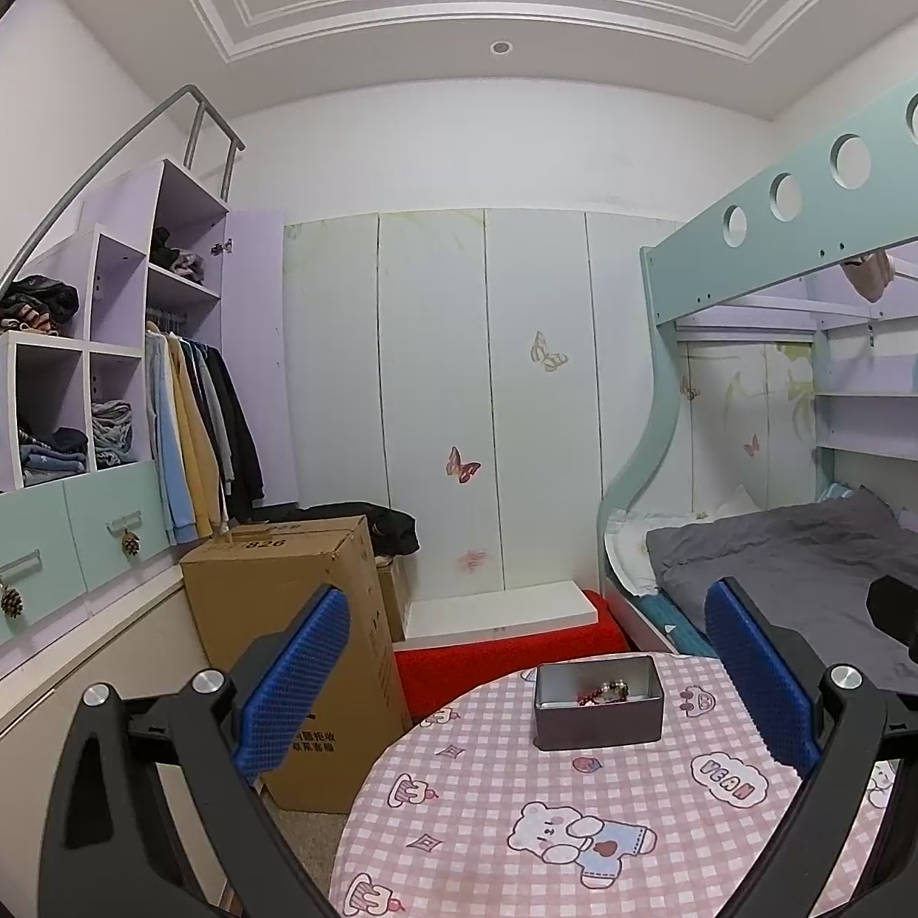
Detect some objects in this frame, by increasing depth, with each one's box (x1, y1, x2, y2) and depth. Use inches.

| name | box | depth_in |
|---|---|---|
| gray rectangular box | [533, 655, 664, 751] | 17.1 |
| large cardboard box | [182, 518, 411, 814] | 33.1 |
| large cardboard box | [376, 556, 409, 644] | 51.0 |
| black jacket | [271, 502, 419, 556] | 52.8 |
| white flat box | [395, 581, 598, 649] | 58.1 |
| white pillow | [604, 486, 760, 596] | 63.2 |

